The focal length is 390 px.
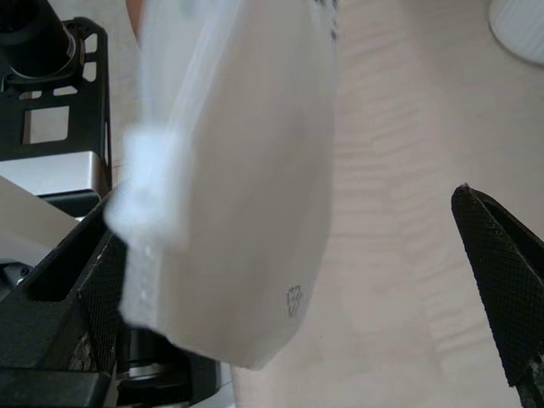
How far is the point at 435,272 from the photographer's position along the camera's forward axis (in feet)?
0.84

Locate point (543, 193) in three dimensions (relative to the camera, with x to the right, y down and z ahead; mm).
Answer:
(188, -7, 271)

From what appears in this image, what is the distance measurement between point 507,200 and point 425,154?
0.207 ft

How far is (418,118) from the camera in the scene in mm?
302

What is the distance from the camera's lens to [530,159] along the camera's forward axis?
281 mm

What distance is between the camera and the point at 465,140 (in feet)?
0.96

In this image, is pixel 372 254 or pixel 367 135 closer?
pixel 372 254

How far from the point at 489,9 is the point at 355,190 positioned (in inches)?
7.97

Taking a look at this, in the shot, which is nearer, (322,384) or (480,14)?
(322,384)

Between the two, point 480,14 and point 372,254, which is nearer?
point 372,254

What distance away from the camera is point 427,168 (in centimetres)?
28.5

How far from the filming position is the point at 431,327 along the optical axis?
0.24 m

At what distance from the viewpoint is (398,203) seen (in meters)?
0.28

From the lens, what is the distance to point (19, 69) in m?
0.51

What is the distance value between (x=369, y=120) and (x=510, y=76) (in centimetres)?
11.9

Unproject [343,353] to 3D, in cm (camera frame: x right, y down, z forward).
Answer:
(4.4, 9.1, 23.9)

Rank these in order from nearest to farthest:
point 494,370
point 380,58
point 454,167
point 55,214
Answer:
point 494,370
point 454,167
point 380,58
point 55,214

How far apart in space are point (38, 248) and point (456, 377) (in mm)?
339

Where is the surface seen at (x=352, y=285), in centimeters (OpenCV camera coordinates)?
(5.3, 5.3, 25.6)

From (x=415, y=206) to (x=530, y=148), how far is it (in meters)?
0.10

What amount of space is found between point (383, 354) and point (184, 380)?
64.3cm

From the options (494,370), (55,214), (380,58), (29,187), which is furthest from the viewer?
(29,187)

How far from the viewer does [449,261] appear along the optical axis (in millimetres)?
257
